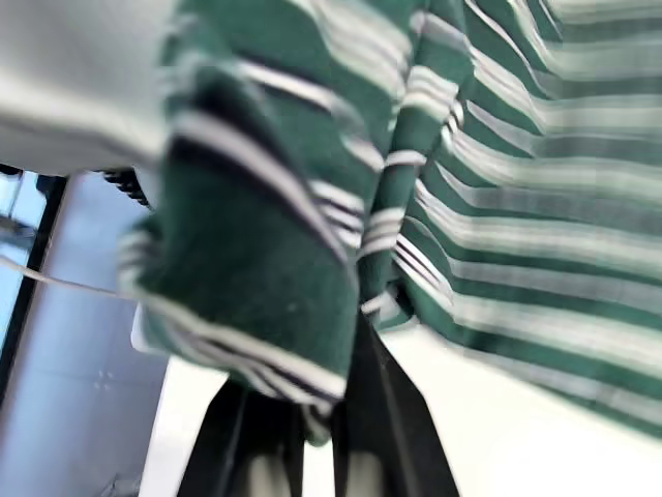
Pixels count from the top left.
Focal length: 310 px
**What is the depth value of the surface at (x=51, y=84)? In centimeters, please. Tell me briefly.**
Close to 7.6cm.

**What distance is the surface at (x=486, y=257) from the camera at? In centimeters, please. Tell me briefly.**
14.1cm from the camera.

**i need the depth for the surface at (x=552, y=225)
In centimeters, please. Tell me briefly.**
Approximately 14.1cm.

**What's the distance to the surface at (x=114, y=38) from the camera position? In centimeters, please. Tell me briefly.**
7.5cm, roughly.

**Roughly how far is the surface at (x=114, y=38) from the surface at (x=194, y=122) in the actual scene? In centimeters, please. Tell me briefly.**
3.8cm or so.

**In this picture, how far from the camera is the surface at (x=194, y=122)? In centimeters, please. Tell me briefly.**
Depth: 6.3cm.

